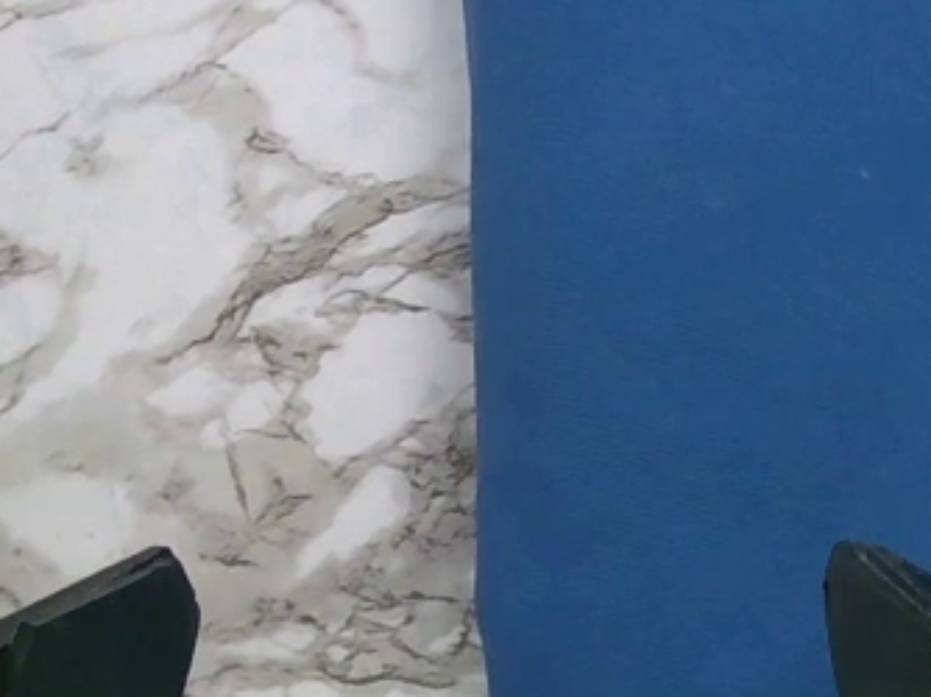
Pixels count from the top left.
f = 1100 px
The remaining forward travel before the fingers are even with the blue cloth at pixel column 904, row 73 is 15.1 centimetres.
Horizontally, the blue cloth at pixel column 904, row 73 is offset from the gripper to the right.
